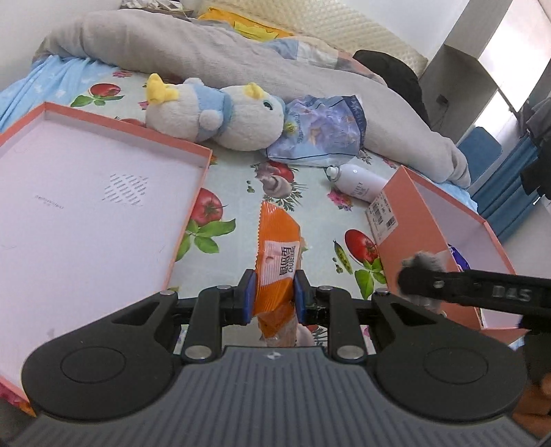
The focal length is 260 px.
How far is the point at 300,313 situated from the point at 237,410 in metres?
0.066

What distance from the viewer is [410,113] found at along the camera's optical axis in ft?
2.854

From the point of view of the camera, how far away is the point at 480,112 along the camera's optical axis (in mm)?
1447

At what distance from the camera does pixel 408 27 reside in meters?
1.465

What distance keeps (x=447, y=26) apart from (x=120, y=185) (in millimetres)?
2539

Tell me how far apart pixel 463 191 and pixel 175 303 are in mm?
1315

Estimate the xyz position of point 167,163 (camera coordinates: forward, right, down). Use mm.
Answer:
(330, -148, -73)

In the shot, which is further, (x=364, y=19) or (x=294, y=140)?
(x=364, y=19)

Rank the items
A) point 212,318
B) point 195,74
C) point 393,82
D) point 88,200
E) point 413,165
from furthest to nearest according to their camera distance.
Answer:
point 393,82 > point 413,165 > point 195,74 > point 88,200 > point 212,318

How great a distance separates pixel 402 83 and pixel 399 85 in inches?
0.79

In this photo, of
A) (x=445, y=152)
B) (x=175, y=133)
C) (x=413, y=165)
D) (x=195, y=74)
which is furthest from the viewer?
(x=445, y=152)

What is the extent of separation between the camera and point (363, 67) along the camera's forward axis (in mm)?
931

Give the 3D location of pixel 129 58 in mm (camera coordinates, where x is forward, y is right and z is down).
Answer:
(460, -350, -377)

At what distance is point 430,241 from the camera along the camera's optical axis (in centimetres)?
29.5

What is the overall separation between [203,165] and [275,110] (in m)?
0.151

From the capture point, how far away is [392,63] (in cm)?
107.1

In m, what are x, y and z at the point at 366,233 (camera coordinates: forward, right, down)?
(0.426, 0.158, 0.032)

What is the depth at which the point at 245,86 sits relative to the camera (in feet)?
1.258

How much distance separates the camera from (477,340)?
2.03 inches

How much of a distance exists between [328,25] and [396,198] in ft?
5.767

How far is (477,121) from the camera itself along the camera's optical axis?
58.79 inches

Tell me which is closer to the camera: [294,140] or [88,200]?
[88,200]

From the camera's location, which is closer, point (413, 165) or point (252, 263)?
point (252, 263)
